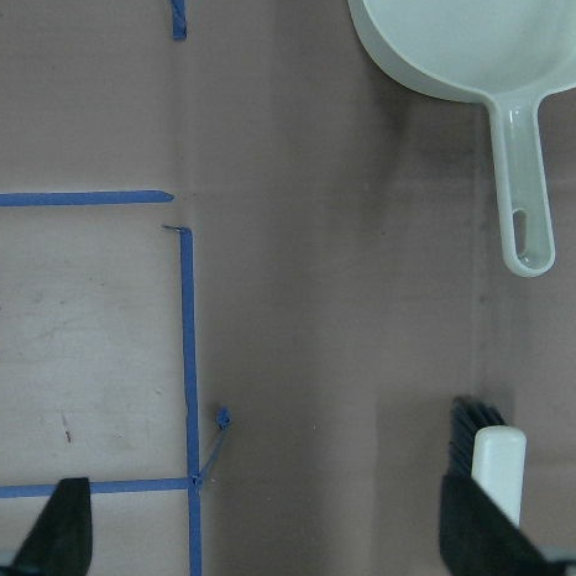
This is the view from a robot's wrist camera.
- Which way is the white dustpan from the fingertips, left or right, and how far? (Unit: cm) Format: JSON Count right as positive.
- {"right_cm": 20.3}
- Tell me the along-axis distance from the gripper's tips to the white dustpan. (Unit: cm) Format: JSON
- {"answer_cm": 31.9}
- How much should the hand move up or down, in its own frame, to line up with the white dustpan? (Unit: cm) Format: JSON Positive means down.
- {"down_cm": -21.0}
